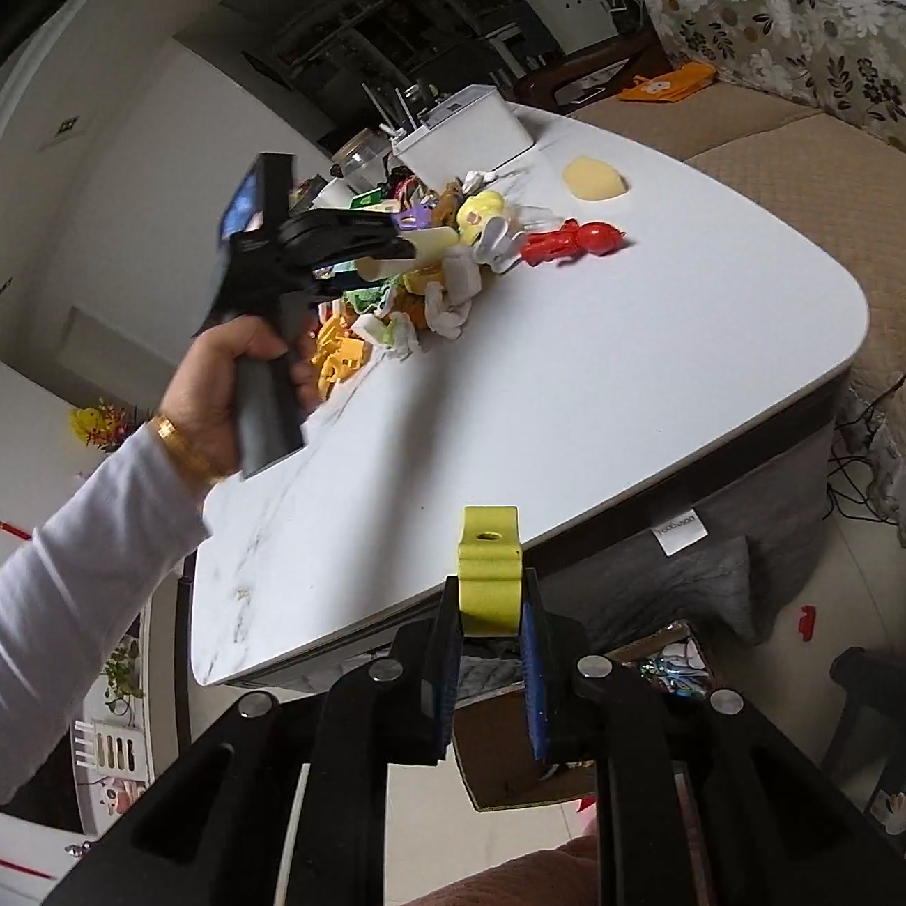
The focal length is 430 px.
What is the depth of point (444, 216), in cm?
43.2
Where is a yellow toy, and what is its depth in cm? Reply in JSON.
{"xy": [489, 555], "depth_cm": 11.1}
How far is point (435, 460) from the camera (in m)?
0.31
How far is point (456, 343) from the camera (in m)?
0.35
